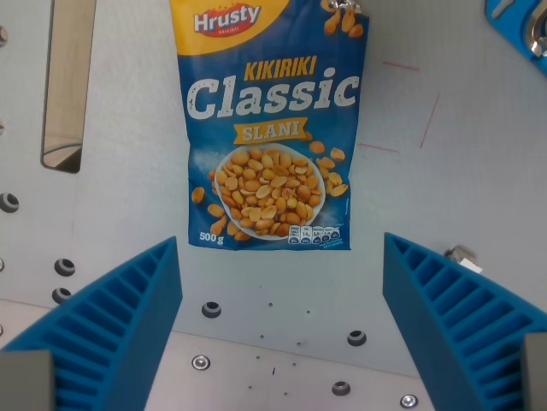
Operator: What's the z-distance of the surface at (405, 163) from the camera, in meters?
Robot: About 0.426 meters.
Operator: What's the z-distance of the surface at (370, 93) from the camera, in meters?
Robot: About 0.405 meters.
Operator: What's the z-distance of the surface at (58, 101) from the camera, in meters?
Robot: About 0.407 meters.
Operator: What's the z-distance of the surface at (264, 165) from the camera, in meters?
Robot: About 0.390 meters.
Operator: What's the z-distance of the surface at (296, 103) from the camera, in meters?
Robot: About 0.368 meters.
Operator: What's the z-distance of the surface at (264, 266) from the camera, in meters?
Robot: About 0.464 meters.
